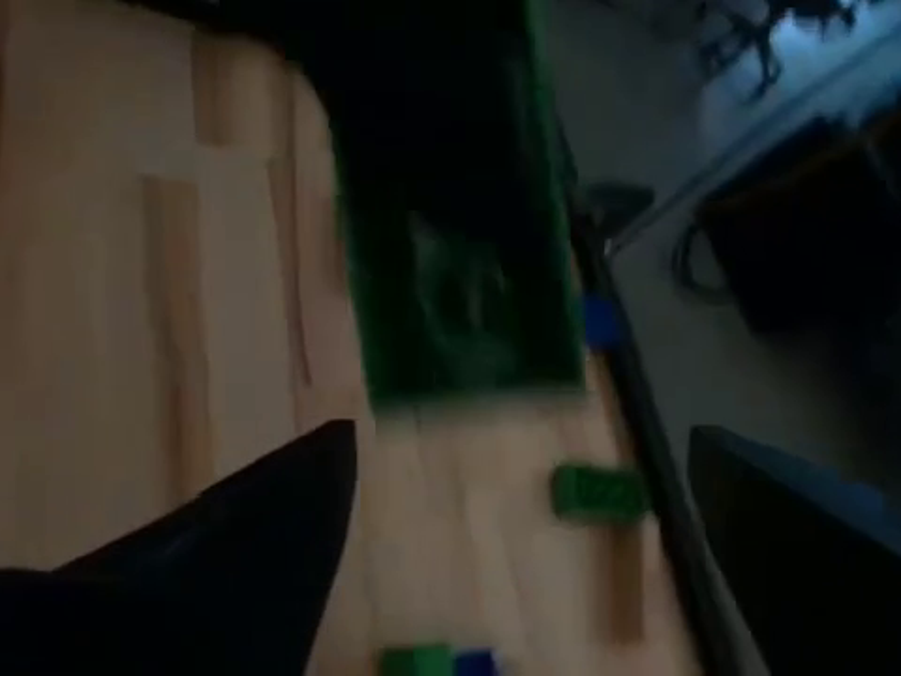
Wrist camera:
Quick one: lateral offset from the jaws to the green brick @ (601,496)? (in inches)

right by 2.9

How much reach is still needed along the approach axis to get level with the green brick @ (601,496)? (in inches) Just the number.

9.3

